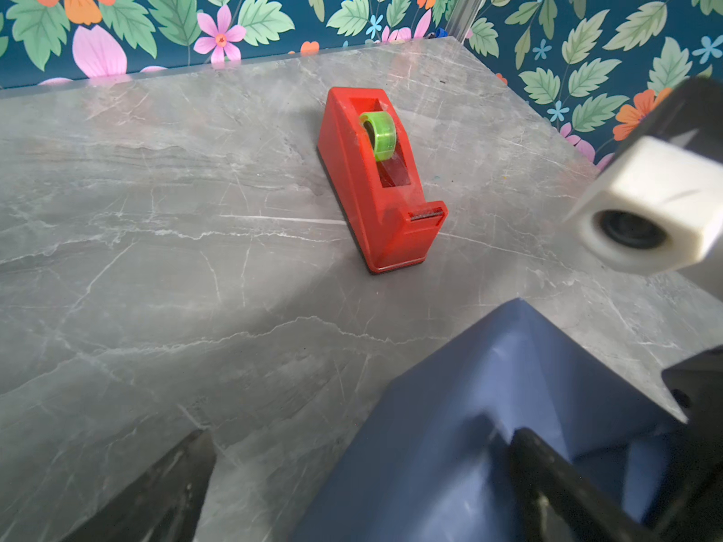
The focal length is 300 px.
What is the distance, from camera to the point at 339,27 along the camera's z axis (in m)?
0.453

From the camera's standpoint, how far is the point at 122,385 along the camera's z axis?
0.600 ft

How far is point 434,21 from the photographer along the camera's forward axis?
57.3 cm

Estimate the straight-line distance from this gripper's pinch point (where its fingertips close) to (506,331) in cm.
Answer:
6.8

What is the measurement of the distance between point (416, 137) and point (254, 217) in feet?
0.784

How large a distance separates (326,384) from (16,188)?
10.29 inches

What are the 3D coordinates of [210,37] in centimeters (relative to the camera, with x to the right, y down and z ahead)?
(-17.6, -25.3, 35.4)

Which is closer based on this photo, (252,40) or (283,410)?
(283,410)

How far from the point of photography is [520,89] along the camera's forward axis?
1.931ft

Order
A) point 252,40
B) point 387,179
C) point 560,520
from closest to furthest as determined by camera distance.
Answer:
point 560,520, point 387,179, point 252,40

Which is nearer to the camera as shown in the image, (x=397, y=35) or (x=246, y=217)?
(x=246, y=217)

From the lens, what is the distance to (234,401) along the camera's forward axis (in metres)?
0.196

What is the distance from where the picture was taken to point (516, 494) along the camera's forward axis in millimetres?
89

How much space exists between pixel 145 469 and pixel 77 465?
0.109ft

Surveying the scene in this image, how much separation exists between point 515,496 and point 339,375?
14.7 cm

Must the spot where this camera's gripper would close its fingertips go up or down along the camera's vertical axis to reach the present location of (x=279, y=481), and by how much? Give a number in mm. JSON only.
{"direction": "down", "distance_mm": 68}

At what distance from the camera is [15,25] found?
0.253 meters

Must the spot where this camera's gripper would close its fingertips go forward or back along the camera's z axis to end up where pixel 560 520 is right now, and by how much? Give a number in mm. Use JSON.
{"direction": "back", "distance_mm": 22}

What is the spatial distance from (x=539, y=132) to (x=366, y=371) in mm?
485

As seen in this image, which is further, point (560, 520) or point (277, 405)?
point (277, 405)

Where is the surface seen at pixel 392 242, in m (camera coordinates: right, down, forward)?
(0.024, -0.021, 0.240)

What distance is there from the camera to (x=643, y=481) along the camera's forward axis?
9.5 cm

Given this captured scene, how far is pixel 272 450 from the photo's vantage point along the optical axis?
189 millimetres

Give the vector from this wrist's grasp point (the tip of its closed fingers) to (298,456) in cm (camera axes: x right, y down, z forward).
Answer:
(-4.0, 5.9, 9.8)

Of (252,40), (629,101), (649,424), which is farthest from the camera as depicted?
(629,101)

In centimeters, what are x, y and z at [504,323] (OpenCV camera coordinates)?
(5.7, 2.0, 12.0)

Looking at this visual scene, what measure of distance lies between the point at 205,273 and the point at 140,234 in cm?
5.6
